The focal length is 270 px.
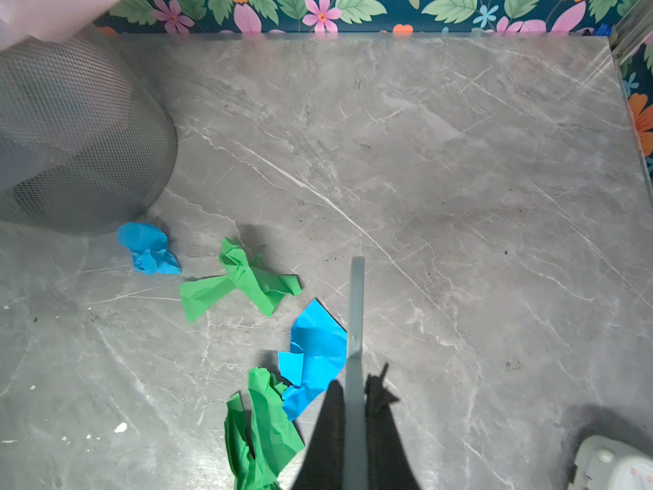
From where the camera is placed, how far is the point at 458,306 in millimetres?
309

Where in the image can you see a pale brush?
[355,305]

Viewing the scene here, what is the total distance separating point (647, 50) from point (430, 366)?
0.536 meters

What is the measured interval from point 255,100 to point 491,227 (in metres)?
0.367

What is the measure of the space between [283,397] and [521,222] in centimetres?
33.7

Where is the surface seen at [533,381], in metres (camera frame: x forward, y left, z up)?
(0.282, -0.222, -0.137)

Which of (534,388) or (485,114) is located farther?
(485,114)

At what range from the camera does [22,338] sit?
36.3cm

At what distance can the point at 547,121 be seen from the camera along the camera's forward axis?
34.9cm

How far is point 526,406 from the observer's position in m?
0.278

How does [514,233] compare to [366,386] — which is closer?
[366,386]

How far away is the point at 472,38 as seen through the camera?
39.4 centimetres

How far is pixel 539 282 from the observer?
0.997 feet

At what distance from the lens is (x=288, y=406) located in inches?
11.70

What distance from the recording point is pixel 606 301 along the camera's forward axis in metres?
0.290

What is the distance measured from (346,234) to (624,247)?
0.332m

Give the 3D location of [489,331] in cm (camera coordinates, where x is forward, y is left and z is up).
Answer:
(29.8, -18.4, -9.1)

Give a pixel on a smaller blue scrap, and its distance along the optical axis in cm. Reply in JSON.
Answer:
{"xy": [147, 248], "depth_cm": 35.4}

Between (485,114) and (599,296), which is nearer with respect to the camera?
(599,296)
